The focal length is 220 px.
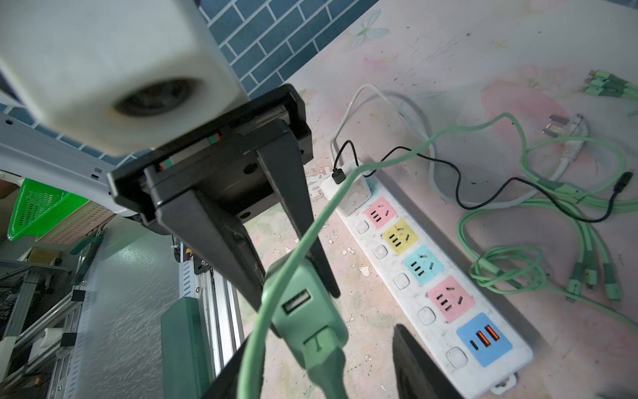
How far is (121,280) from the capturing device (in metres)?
0.58

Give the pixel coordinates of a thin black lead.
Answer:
(339, 176)

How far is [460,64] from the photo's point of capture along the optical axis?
1.256ft

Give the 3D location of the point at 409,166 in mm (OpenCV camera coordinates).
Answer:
(134, -62, 355)

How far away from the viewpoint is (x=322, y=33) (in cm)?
61.1

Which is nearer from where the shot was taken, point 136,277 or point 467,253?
point 467,253

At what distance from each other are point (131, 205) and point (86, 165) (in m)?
0.32

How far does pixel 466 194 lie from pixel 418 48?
305 mm

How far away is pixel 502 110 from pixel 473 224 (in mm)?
170

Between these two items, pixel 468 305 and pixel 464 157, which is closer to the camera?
pixel 468 305

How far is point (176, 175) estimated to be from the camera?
4.03 inches

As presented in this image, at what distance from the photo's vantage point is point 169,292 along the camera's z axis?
0.49 meters

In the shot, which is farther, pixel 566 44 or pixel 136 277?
pixel 136 277

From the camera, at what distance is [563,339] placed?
0.22 metres

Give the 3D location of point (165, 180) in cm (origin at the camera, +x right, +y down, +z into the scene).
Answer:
(-7.2, -1.2, 10.1)

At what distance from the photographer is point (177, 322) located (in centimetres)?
40.7

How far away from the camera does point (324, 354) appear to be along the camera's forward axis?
0.09m

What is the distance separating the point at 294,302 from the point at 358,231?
9.08 inches
